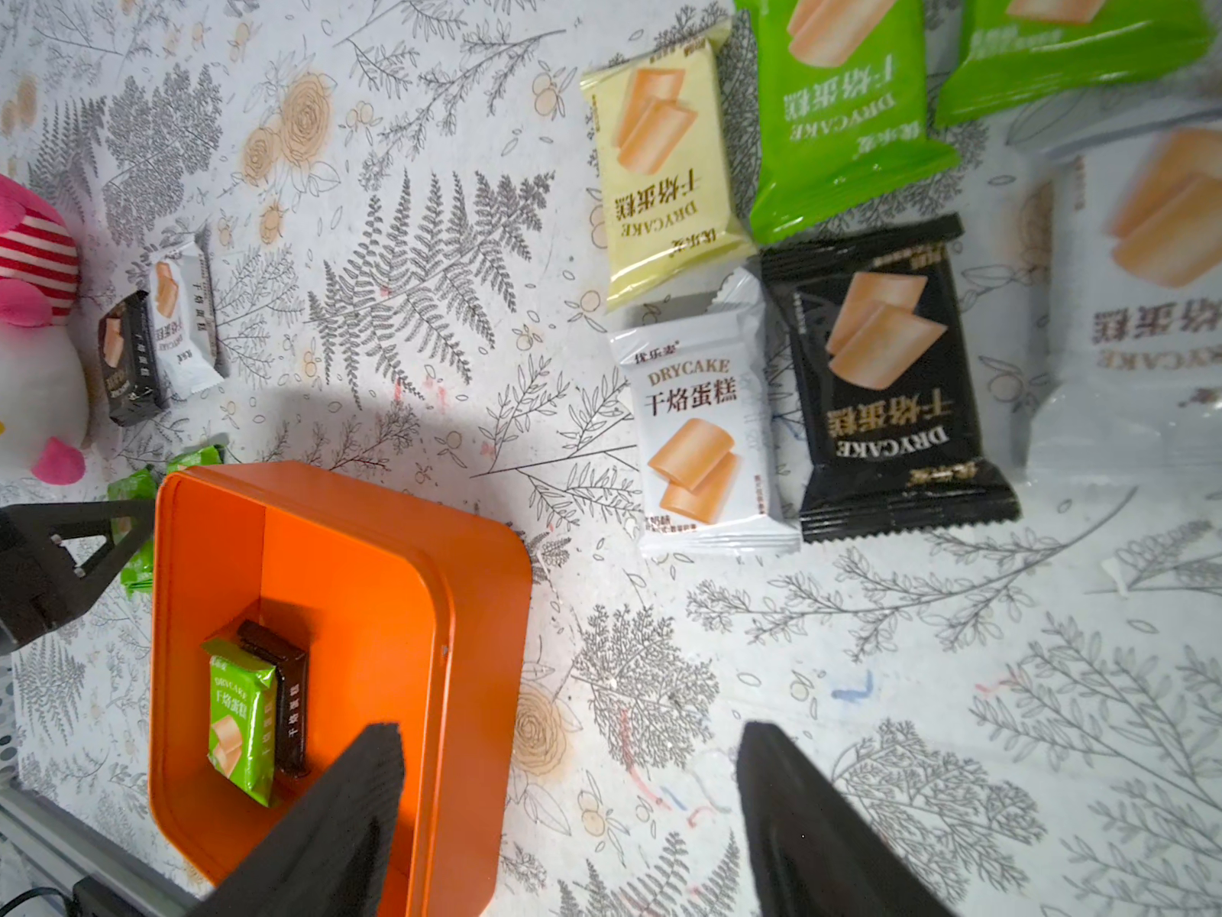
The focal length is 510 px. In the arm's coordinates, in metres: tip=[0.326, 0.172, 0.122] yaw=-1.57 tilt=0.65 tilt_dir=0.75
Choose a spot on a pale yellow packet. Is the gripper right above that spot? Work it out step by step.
Pale yellow packet: at (667, 159)
Going straight down, the gripper lands at: (706, 604)
Offset right in the image: about -0.008 m
Offset up in the image: about 0.146 m
Image right, in the arm's axes = (cos(yaw), sin(yaw)) = (cos(-1.57), sin(-1.57)) = (0.001, -1.000)
Image up, in the arm's axes = (-sin(yaw), cos(yaw)) = (1.000, 0.001)
Move = offset right * image right + offset up * image up = -0.008 * (0.001, -1.000) + 0.146 * (1.000, 0.001) = (0.146, 0.008) m
Goal = tip + move = (0.326, 0.172) + (0.146, 0.008) = (0.472, 0.180) m
Distance to move = sqrt(0.146^2 + 0.008^2) = 0.146 m
Lined up (within 0.02 m)? 0.146 >= 0.02, so no
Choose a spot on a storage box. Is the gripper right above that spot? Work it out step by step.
Storage box: at (360, 571)
Going straight down, the gripper lands at: (706, 604)
Offset right in the image: about -0.180 m
Offset up in the image: about -0.006 m (as if seen from straight overhead; perspective puts the point's pixel above the landing spot)
Image right, in the arm's axes = (cos(yaw), sin(yaw)) = (cos(-1.57), sin(-1.57)) = (0.001, -1.000)
Image up, in the arm's axes = (-sin(yaw), cos(yaw)) = (1.000, 0.001)
Move = offset right * image right + offset up * image up = -0.180 * (0.001, -1.000) + (-0.006) * (1.000, 0.001) = (-0.006, 0.180) m
Goal = tip + move = (0.326, 0.172) + (-0.006, 0.180) = (0.320, 0.352) m
Distance to move = sqrt((-0.006)^2 + 0.180^2) = 0.180 m
Lined up (within 0.02 m)? 0.180 >= 0.02, so no
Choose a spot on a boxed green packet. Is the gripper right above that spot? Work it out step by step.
Boxed green packet: at (240, 727)
Going straight down, the gripper lands at: (706, 604)
Offset right in the image: about -0.236 m
Offset up in the image: about -0.084 m
Image right, in the arm's axes = (cos(yaw), sin(yaw)) = (cos(-1.57), sin(-1.57)) = (0.001, -1.000)
Image up, in the arm's axes = (-sin(yaw), cos(yaw)) = (1.000, 0.001)
Move = offset right * image right + offset up * image up = -0.236 * (0.001, -1.000) + (-0.084) * (1.000, 0.001) = (-0.084, 0.236) m
Goal = tip + move = (0.326, 0.172) + (-0.084, 0.236) = (0.242, 0.408) m
Distance to move = sqrt((-0.084)^2 + 0.236^2) = 0.251 m
Lined up (within 0.02 m)? 0.251 >= 0.02, so no
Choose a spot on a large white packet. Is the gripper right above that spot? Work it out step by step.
Large white packet: at (1177, 318)
Going straight down, the gripper lands at: (706, 604)
Offset right in the image: about 0.116 m
Offset up in the image: about 0.082 m
Image right, in the arm's axes = (cos(yaw), sin(yaw)) = (cos(-1.57), sin(-1.57)) = (0.001, -1.000)
Image up, in the arm's axes = (-sin(yaw), cos(yaw)) = (1.000, 0.001)
Move = offset right * image right + offset up * image up = 0.116 * (0.001, -1.000) + 0.082 * (1.000, 0.001) = (0.082, -0.116) m
Goal = tip + move = (0.326, 0.172) + (0.082, -0.116) = (0.408, 0.056) m
Distance to move = sqrt(0.082^2 + (-0.116)^2) = 0.142 m
Lined up (within 0.02 m)? 0.142 >= 0.02, so no
